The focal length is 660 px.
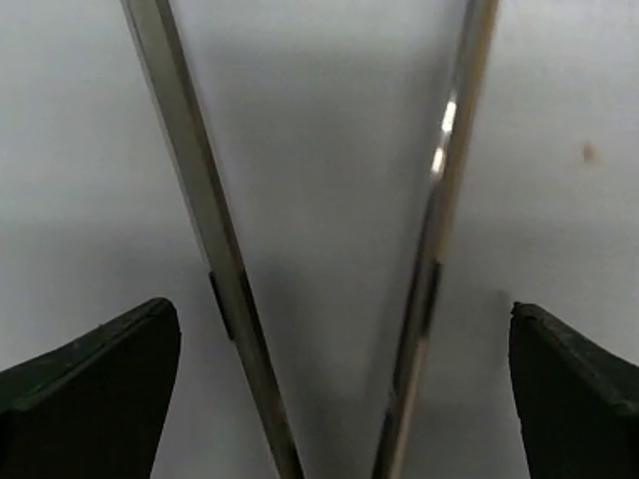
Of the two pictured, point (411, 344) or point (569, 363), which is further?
point (411, 344)

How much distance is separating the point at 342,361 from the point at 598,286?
63mm

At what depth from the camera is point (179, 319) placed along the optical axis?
16.1 centimetres

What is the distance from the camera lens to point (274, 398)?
16.5 cm

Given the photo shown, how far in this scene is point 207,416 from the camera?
0.17 m

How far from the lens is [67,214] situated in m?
0.15

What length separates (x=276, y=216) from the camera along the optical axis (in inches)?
5.95

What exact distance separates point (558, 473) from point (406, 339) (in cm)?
5.6

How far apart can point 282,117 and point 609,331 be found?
9.1cm

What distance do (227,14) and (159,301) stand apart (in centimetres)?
6.3

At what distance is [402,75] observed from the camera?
13.9 cm

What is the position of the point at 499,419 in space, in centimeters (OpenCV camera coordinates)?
(4.5, 4.5, 16.1)

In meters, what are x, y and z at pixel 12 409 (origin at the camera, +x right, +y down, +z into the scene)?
(-0.040, 0.022, 0.087)

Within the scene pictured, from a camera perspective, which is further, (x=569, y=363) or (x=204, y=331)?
(x=204, y=331)

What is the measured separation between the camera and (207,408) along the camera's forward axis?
16.7cm

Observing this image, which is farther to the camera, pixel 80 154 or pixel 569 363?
pixel 80 154

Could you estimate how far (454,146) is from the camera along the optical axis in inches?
5.59

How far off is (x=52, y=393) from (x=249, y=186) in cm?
6.8

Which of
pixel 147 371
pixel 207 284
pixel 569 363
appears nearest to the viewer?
pixel 569 363

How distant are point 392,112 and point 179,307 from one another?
0.225ft

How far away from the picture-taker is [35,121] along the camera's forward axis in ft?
0.49

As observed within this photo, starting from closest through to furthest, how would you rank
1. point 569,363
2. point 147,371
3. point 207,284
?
1. point 569,363
2. point 147,371
3. point 207,284

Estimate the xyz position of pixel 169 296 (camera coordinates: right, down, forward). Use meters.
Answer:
(-0.036, 0.014, 0.159)
